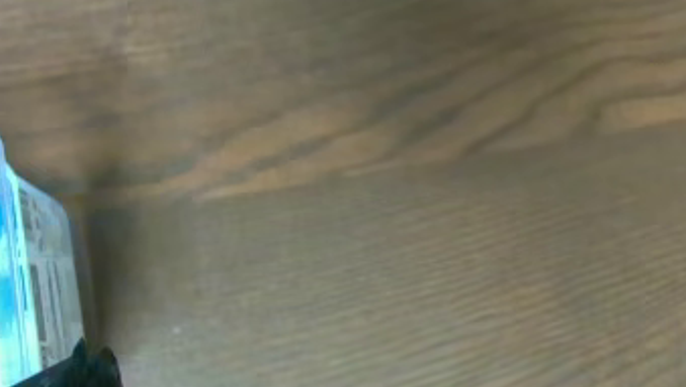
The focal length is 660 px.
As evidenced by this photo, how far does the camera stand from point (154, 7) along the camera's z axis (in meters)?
0.38

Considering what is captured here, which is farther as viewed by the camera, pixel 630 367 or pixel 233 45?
pixel 233 45

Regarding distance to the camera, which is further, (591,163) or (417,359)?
(591,163)

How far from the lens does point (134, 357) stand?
336 millimetres

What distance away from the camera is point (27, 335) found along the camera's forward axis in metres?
0.26

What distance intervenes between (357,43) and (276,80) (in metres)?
0.05

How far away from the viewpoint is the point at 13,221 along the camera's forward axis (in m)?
0.26

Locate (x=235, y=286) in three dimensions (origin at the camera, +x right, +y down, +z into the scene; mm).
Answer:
(-52, 46, 343)

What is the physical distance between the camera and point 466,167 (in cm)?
35.7

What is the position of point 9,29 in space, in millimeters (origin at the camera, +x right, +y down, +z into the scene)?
(-173, -87, 371)

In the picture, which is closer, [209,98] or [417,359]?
[417,359]

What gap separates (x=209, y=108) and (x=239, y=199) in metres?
0.05

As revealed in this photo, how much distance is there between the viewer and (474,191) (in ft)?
1.16

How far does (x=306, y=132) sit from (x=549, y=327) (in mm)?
166

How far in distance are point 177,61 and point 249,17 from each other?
46mm

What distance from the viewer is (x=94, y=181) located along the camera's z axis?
1.161 ft

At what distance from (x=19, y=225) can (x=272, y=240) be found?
120 millimetres

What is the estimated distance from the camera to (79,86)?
0.36m

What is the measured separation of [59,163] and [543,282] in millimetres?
257

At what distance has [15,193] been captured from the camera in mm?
264

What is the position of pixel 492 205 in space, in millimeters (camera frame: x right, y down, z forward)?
(82, 7, 352)
